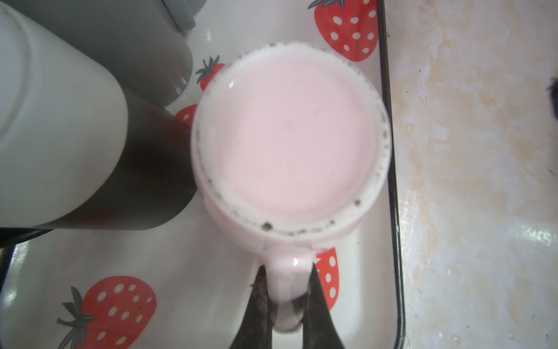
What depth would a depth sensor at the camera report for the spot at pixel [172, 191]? around 12.7 centimeters
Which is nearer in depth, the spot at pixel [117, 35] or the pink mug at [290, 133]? the pink mug at [290, 133]
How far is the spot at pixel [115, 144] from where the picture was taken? around 8.5 centimeters
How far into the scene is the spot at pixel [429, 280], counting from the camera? around 14.4 centimeters
